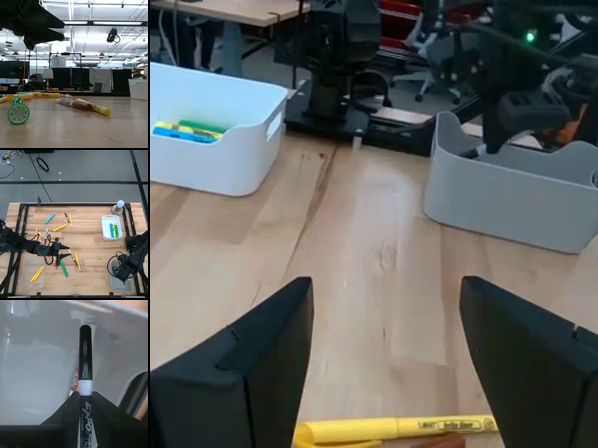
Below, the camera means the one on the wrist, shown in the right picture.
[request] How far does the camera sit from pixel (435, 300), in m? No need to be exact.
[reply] Close to 0.34 metres.
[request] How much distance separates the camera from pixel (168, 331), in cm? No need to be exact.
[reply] Maybe 27 centimetres.
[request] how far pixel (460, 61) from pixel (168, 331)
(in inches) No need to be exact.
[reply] 13 inches or so.
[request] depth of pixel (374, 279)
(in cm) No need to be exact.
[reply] 35 centimetres.
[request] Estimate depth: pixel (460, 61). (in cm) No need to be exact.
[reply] Close to 38 centimetres.
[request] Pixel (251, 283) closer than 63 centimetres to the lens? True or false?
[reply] True
